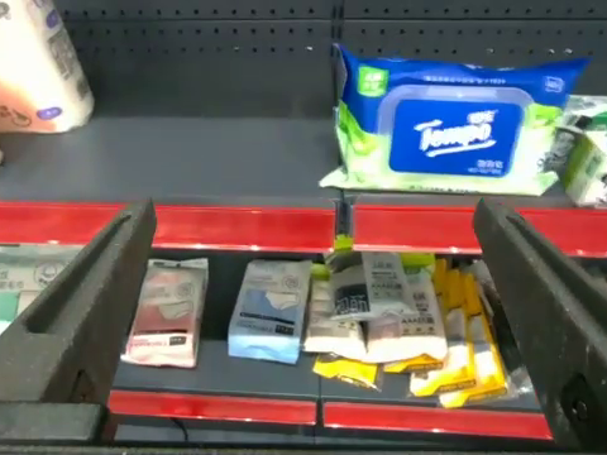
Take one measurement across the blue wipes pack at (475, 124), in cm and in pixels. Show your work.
Physical size ≈ 16.8 cm
Edge pixels: (336, 115), (556, 130)
Size in pixels = √((556 − 336)² + (130 − 115)²) = 221 px
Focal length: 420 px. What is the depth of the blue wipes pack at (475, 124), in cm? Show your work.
Distance = focal length × physical size / size in pixels = 420 × 16.8 / 221 = 31.9 cm
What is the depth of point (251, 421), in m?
0.695
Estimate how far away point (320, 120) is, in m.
0.464
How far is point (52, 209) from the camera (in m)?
0.378
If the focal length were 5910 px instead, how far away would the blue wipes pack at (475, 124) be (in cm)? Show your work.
Distance = focal length × physical size / size in pixels = 5910 × 16.8 / 221 = 449.3 cm
